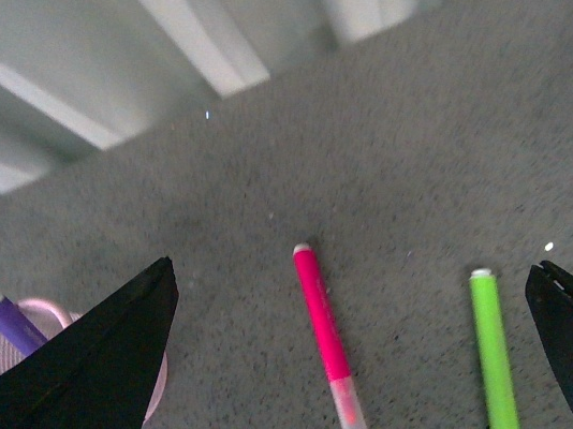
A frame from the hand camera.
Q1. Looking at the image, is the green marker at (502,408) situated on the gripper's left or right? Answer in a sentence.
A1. To reach the green marker at (502,408), the hand has to go right.

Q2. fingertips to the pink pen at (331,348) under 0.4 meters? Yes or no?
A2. yes

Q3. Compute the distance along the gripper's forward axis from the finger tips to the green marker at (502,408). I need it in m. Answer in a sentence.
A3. Measured along the approach axis, the fingertips are short of the green marker at (502,408) by 0.067 meters.

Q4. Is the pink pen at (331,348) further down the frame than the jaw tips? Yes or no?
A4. Yes.

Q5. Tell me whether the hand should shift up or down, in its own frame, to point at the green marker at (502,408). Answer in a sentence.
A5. For pointing at the green marker at (502,408), the required vertical shift in the end effector's frame is down.

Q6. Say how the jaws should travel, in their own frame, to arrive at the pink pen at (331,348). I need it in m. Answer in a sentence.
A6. In the end effector's own frame, reaching the pink pen at (331,348) takes a move of 0.007 meters right, 0.170 meters down and 0.112 meters forward.

